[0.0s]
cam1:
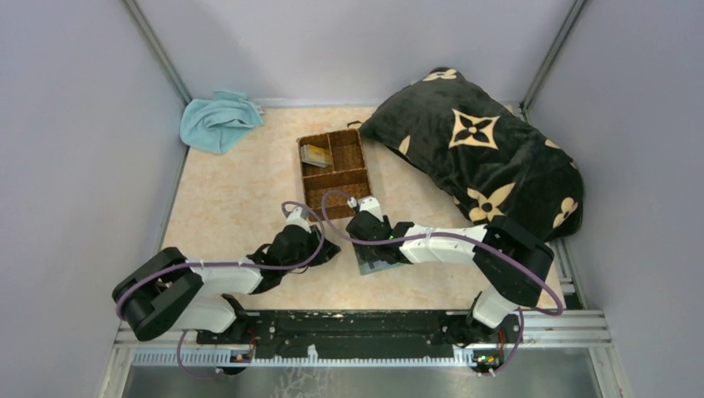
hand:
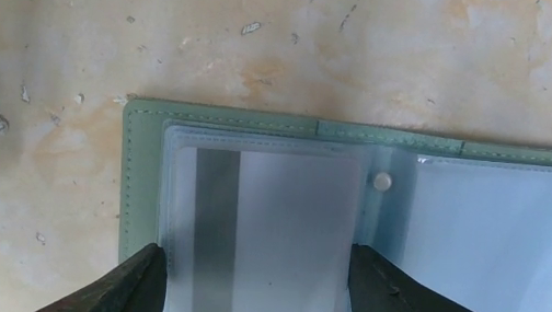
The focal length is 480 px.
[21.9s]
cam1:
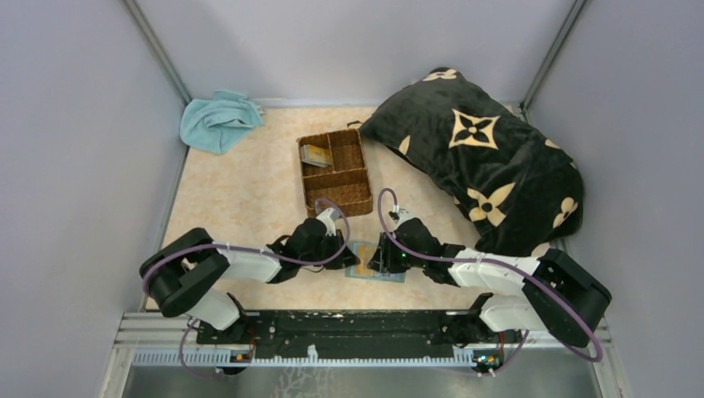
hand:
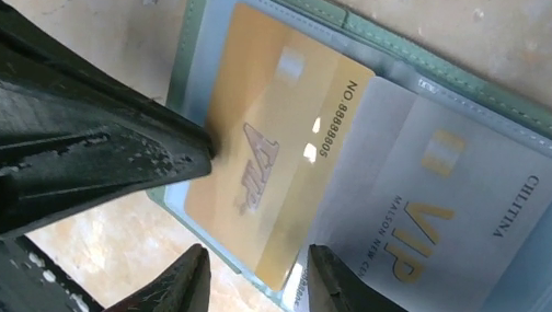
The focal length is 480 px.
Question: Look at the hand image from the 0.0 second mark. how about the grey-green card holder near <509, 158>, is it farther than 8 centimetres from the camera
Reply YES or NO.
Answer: YES

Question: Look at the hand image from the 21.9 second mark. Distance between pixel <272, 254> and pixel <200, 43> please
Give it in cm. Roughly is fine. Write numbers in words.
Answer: eight centimetres

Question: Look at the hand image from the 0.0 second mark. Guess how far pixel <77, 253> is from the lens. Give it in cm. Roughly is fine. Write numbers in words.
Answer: fifteen centimetres

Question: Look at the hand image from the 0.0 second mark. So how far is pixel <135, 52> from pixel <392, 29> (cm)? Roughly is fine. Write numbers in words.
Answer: eight centimetres

